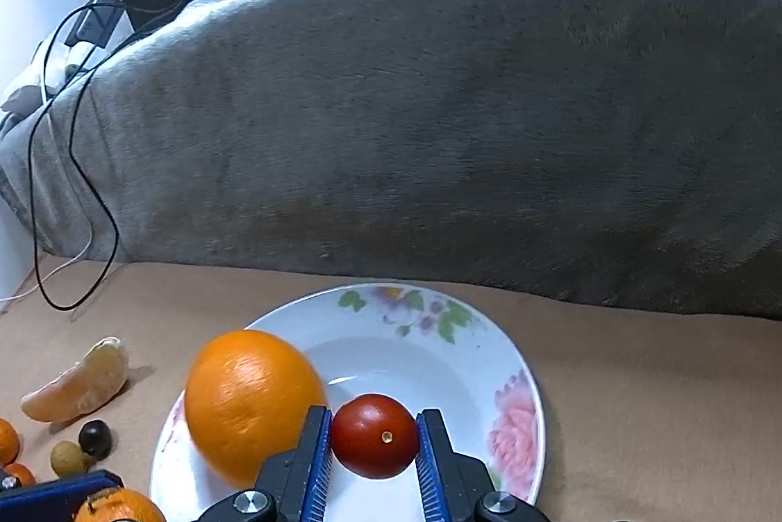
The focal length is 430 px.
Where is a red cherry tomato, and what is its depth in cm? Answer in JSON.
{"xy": [375, 435], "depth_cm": 10.7}
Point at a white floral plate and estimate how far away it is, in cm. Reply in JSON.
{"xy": [512, 388], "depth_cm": 16.3}
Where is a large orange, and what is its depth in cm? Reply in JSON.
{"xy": [252, 402], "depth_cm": 15.6}
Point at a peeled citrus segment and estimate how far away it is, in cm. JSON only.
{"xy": [78, 392], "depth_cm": 24.8}
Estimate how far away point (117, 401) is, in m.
0.258
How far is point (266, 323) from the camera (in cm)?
23.3
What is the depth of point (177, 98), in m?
0.214
